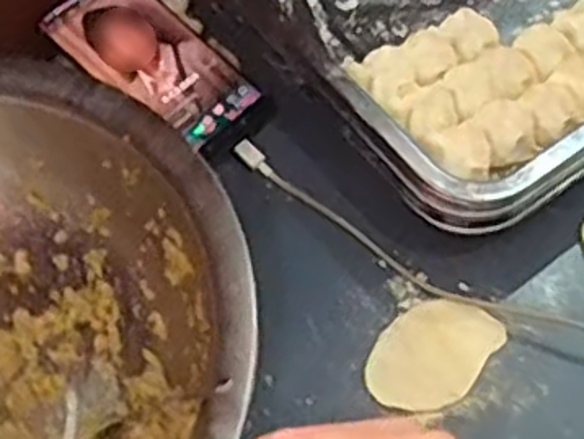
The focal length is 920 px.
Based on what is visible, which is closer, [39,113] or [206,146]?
[39,113]

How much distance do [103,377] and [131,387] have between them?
0.094 feet

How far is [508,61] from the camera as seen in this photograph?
0.555 metres

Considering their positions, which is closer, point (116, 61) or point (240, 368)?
point (240, 368)

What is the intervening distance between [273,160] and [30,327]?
0.565 ft

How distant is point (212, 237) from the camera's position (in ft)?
1.456

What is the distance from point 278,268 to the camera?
54.1 cm

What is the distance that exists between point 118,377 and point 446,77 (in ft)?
0.833

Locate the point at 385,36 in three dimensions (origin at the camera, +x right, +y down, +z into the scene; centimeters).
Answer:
(6.2, -12.1, 60.0)

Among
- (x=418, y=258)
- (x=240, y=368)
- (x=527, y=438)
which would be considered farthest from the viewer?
(x=418, y=258)

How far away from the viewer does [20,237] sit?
55.4 cm

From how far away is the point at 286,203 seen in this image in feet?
1.867

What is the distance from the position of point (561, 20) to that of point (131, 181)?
0.954ft

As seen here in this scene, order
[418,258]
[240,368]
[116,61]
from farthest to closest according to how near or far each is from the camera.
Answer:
[116,61] → [418,258] → [240,368]

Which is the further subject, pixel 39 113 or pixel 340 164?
pixel 340 164

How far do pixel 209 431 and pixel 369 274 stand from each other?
0.577 ft

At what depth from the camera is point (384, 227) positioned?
55.7 cm

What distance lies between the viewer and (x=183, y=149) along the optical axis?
468 mm

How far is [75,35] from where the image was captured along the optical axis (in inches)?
23.69

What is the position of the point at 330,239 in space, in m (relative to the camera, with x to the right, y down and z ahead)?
(0.023, 0.011, 0.551)

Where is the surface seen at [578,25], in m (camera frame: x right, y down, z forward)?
(0.183, -0.124, 0.570)

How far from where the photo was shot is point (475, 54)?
1.850 ft

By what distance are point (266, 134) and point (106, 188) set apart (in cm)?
12.0
